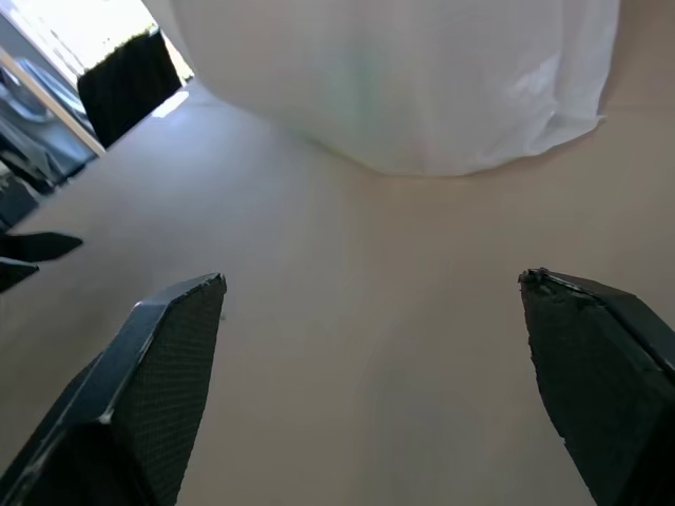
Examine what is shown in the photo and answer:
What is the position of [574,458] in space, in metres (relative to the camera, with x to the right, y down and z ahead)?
(0.044, 0.038, 0.076)

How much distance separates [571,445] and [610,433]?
0.012m

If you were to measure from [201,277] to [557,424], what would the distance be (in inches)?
3.21

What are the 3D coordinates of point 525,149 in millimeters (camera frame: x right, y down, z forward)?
(96, -52, 207)

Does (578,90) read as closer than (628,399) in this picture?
No

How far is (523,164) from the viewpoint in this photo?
0.203m

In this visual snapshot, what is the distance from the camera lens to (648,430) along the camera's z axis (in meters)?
0.059

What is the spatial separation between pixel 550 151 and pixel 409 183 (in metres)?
0.071

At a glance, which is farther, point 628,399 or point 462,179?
point 462,179

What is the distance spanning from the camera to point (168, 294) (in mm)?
81

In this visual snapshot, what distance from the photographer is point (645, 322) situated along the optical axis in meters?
0.067

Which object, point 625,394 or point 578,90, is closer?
point 625,394

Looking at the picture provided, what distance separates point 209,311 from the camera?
0.092m

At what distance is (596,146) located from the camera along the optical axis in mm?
190

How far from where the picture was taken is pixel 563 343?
80 millimetres

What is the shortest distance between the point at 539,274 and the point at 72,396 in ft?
0.298

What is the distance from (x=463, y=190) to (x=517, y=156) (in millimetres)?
31

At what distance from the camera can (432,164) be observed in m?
0.230

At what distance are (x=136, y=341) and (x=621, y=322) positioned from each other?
7.8 cm

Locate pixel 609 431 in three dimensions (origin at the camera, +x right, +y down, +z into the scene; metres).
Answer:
(0.044, 0.029, 0.067)

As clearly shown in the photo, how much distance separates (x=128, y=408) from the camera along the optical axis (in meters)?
0.059
